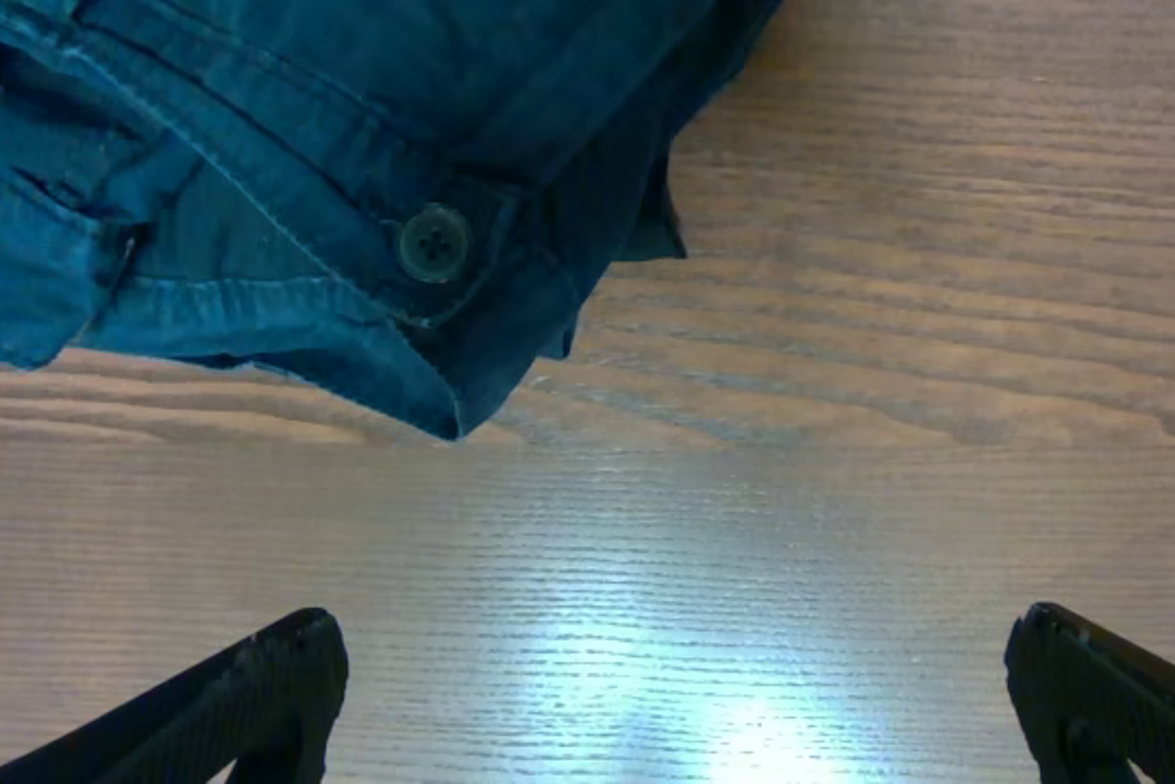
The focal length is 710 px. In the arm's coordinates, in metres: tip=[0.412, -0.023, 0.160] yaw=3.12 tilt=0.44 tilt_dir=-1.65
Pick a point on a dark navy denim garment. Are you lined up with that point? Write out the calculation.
Dark navy denim garment: at (318, 188)
Spot straight below the gripper: (664, 477)
Error right in the picture: about -0.073 m
Error up in the picture: about 0.074 m
Picture right, in the arm's axes = (cos(yaw), sin(yaw)) = (cos(3.12), sin(3.12)) = (-1.000, 0.022)
Picture up, in the arm's axes = (-sin(yaw), cos(yaw)) = (-0.022, -1.000)
Move = error right * picture right + error up * picture up = -0.073 * (-1.000, 0.022) + 0.074 * (-0.022, -1.000) = (0.071, -0.076) m
Goal = tip + move = (0.412, -0.023) + (0.071, -0.076) = (0.483, -0.099) m
Length of the move = sqrt(0.071^2 + (-0.076)^2) = 0.104 m
Lined up (within 0.02 m)? 0.104 >= 0.02, so no
